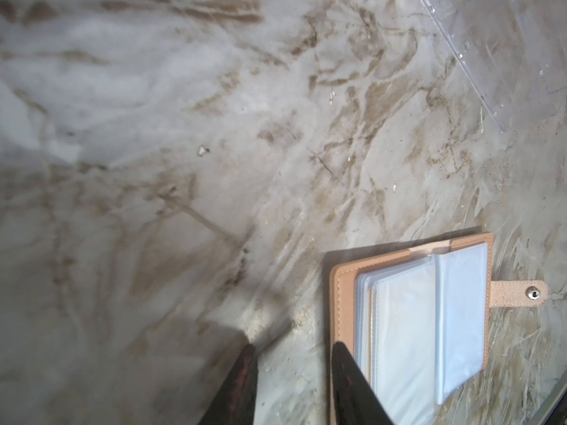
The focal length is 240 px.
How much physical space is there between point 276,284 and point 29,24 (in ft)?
0.34

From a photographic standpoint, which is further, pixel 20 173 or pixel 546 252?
pixel 546 252

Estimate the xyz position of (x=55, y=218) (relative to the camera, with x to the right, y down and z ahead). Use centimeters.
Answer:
(-6.3, 0.2, 6.9)

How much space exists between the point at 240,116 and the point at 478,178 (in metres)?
0.18

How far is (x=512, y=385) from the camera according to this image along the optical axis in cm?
22.4

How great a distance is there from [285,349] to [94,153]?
96 millimetres

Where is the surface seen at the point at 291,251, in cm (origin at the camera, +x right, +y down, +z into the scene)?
(0.4, 1.6, 10.3)

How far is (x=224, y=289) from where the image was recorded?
90 mm

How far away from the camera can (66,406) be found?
7.0 centimetres

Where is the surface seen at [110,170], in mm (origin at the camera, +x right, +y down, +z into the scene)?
(-51, -12, 74)

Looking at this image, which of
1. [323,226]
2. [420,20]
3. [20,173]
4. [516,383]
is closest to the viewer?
[20,173]

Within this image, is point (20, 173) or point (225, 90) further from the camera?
point (225, 90)

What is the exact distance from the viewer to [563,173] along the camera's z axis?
10.61 inches

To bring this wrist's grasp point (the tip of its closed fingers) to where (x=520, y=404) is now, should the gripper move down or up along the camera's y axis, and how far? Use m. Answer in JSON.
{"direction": "down", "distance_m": 0.139}

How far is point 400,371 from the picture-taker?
0.12 meters

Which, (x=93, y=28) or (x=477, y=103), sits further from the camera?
(x=477, y=103)

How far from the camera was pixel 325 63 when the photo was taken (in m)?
0.11

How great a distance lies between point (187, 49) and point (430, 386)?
19.9 centimetres

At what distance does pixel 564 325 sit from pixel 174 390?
1.569 ft

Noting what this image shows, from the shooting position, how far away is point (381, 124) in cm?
12.6

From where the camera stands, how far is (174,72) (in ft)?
0.27

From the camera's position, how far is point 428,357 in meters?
0.14

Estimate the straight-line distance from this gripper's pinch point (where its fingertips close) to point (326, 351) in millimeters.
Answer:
27

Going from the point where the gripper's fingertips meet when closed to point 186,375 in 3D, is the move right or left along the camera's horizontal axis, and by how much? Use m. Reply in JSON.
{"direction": "left", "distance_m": 0.039}

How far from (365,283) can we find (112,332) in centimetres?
9.6

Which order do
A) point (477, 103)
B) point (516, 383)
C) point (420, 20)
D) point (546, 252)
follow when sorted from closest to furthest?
point (420, 20), point (477, 103), point (516, 383), point (546, 252)

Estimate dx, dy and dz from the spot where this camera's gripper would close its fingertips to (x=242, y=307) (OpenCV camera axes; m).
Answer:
(-0.021, -0.019, 0.000)
